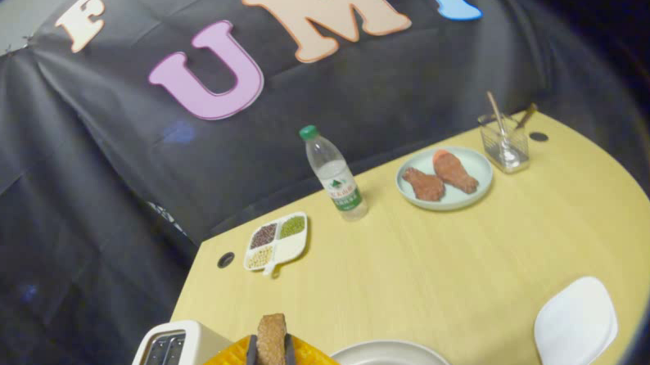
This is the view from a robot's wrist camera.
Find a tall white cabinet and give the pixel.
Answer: No tall white cabinet in view, so I can't say.
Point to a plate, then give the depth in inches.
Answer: (399, 357), 9.9 inches
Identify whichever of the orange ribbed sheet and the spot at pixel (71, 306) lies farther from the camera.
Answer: I can't find the orange ribbed sheet in this picture.
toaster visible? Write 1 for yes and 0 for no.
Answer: 1
